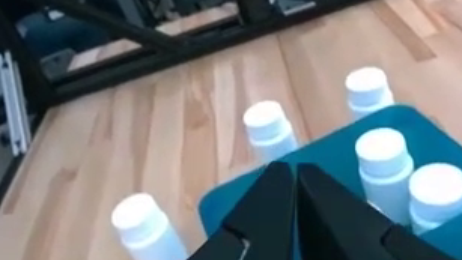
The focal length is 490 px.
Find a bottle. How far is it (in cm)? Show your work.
Position in the image: (154, 244)
Endpoints: (128, 250), (169, 221)
Size in pixels = √((169 − 128)² + (250 − 221)²) = 50 px
Physical size ≈ 3.8 cm
Depth = focal length × physical size / size in pixels = 490 × 3.8 / 50 = 37.2 cm
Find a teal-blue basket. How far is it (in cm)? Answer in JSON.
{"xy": [461, 238], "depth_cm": 30.1}
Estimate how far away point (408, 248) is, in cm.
6.7
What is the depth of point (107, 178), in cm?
56.1
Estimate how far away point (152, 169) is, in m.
0.547
